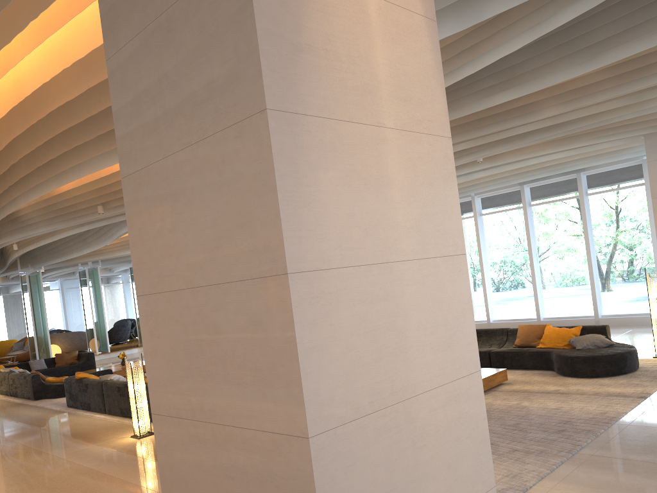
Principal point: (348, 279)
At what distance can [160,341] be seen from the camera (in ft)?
9.40

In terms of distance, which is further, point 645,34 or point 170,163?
point 645,34

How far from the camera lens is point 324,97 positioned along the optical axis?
7.77ft

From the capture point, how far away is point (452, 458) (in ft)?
9.13

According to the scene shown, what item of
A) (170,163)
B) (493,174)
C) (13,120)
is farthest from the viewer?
(493,174)

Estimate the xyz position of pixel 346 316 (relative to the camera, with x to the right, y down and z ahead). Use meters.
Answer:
(-0.01, 0.15, 2.35)

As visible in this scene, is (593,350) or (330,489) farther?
(593,350)

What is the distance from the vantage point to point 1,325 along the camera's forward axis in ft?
82.3

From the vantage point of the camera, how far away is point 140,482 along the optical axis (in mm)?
5896

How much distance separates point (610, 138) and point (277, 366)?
879cm

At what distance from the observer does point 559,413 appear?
6.41 m

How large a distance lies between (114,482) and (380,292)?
15.9 feet

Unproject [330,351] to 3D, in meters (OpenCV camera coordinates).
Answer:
(-0.07, 0.29, 2.26)

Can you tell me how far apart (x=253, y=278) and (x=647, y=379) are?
684 cm

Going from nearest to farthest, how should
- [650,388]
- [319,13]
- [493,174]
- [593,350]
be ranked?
1. [319,13]
2. [650,388]
3. [593,350]
4. [493,174]

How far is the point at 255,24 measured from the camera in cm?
214

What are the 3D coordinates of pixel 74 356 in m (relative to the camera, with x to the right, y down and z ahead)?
(-8.19, 2.30, 16.99)

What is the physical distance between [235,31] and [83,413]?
9.73 meters

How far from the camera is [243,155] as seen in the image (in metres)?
2.26

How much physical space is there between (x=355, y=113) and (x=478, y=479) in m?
1.92

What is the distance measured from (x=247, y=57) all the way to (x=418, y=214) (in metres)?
1.07

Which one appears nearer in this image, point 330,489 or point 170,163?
point 330,489

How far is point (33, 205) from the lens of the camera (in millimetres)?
10696
